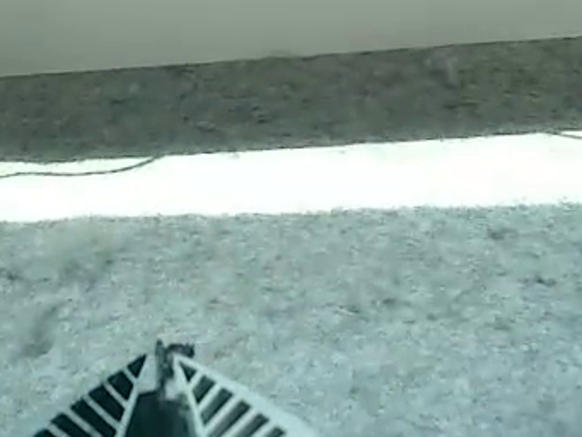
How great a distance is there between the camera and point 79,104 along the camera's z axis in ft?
1.394

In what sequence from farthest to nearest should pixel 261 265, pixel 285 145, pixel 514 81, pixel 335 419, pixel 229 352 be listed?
pixel 514 81 > pixel 285 145 > pixel 261 265 > pixel 229 352 > pixel 335 419

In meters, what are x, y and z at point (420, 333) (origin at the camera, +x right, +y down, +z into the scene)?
(0.047, 0.042, 0.284)

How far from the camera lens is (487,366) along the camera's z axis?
0.894ft

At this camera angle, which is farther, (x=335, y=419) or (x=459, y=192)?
(x=459, y=192)

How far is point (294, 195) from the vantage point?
1.161 feet

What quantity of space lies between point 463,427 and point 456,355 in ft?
0.100

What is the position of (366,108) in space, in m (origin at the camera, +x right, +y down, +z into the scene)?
(0.039, -0.058, 0.415)

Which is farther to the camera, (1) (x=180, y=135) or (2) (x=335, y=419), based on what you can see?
(1) (x=180, y=135)

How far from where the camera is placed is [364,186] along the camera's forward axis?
0.359m

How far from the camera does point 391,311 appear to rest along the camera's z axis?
294mm

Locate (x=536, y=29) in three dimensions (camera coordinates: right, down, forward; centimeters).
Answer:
(14.4, -11.1, 47.8)

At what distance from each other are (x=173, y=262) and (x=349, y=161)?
10.7 centimetres

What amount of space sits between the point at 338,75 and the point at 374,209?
0.128m

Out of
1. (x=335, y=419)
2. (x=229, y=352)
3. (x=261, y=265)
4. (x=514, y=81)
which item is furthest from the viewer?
(x=514, y=81)

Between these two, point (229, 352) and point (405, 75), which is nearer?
point (229, 352)

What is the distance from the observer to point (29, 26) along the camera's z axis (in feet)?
1.445

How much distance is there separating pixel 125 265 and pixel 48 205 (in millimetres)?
62

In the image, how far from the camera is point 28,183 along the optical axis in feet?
1.196

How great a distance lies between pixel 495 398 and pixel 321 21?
0.268 m

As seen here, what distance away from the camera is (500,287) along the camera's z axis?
30.4 centimetres

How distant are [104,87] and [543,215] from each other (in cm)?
24.8

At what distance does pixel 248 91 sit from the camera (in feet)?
1.423
